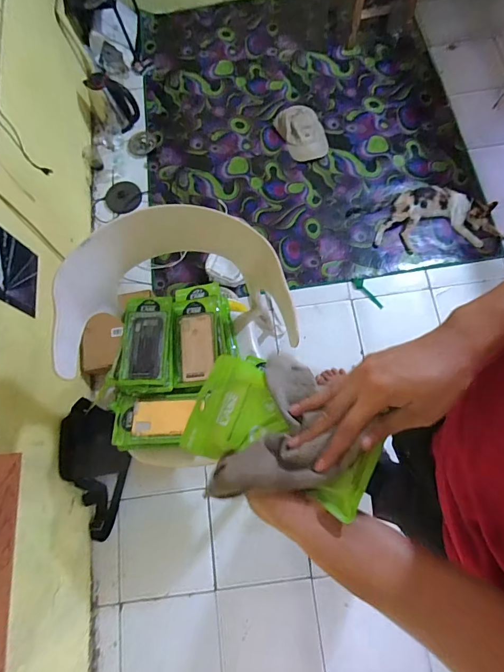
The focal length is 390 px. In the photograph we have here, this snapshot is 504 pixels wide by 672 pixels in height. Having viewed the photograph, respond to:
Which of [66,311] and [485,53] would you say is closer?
[66,311]

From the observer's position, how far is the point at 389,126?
5.525 ft

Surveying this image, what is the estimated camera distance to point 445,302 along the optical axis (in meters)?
1.420

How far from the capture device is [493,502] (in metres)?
0.330

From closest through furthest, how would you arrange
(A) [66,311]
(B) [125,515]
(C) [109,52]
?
(A) [66,311]
(B) [125,515]
(C) [109,52]

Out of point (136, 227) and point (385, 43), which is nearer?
point (136, 227)

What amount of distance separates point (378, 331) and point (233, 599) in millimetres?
997

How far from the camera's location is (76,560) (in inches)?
46.53

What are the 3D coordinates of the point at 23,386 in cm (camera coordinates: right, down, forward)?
(-59.4, 13.2, 103.7)

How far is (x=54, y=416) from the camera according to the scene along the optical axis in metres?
1.133

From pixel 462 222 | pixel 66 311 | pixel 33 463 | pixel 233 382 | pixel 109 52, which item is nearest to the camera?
pixel 233 382

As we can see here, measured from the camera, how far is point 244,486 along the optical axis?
347 mm

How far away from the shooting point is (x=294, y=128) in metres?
1.632

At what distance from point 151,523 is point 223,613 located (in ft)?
1.129

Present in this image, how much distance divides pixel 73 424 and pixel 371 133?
1.631 meters

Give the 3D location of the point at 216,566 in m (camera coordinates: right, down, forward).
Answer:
(-0.111, 0.718, 1.217)

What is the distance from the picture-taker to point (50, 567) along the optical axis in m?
1.069

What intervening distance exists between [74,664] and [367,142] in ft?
6.834

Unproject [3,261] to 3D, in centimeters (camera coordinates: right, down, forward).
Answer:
(-64.0, -19.3, 102.7)

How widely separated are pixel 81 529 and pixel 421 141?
1.934 metres

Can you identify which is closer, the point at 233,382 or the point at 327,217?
the point at 233,382

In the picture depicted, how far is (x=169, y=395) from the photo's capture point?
91.4 cm

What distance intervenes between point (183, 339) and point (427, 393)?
690 mm
